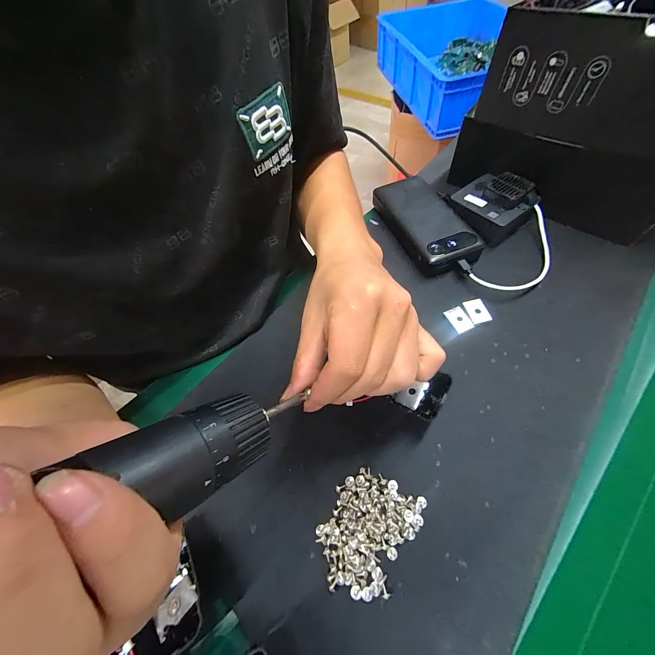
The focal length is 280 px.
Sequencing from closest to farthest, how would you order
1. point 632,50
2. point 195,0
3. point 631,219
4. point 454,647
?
point 195,0, point 454,647, point 632,50, point 631,219

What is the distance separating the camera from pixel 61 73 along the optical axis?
128 millimetres

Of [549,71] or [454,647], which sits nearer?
[454,647]

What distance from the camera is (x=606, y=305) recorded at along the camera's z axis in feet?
0.928

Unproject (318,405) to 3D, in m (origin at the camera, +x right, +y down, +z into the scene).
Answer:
(-0.006, 0.047, 0.167)

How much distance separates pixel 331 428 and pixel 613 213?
0.397 meters

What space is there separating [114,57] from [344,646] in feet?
1.173

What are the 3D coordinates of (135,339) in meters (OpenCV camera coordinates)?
(-0.162, 0.010, 0.234)

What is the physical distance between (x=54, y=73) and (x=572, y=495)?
1.307ft

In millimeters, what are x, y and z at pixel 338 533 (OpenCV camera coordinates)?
(8, 152, 205)

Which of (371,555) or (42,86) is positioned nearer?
(42,86)

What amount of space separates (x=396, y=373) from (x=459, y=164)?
1.157ft

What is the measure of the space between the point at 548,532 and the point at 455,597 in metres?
0.082

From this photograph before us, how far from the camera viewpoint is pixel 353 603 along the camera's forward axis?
0.188 metres

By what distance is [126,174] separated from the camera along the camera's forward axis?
0.530 feet

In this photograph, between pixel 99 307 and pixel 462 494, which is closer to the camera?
pixel 99 307

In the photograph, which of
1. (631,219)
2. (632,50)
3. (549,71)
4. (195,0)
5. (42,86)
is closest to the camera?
(42,86)

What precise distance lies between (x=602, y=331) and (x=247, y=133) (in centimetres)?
36.1

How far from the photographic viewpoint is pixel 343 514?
0.210 metres

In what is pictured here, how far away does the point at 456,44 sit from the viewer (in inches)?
41.92

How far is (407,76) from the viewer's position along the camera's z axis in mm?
902

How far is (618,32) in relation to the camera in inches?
8.89

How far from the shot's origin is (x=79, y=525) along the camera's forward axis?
2.56 inches
